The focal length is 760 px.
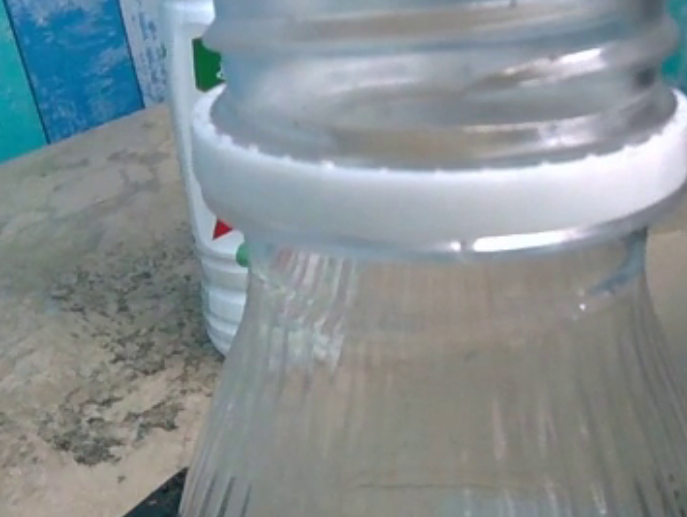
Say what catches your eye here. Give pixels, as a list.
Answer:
- slim clear bottle [440,417]

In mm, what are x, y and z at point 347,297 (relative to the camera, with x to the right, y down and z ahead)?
(0, 3, 67)

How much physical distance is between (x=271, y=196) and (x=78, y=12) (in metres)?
0.632

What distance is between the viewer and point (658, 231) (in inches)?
16.38

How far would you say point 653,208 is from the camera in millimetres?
64

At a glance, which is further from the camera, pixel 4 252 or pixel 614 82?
pixel 4 252

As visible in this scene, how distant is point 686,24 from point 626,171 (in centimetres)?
66.7

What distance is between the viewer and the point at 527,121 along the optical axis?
0.193 ft

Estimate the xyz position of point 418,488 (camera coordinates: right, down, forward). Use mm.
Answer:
(7, 20, 66)

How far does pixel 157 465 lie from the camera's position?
29.8cm

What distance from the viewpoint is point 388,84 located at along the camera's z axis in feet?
0.194

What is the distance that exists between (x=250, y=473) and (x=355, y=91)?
0.120ft

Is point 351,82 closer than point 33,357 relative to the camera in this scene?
Yes

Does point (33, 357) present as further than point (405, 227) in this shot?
Yes

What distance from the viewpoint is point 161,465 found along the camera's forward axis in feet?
0.976

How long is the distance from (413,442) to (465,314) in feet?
0.040

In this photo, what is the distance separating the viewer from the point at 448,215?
6.0 cm

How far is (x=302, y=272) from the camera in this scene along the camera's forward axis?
0.224 ft
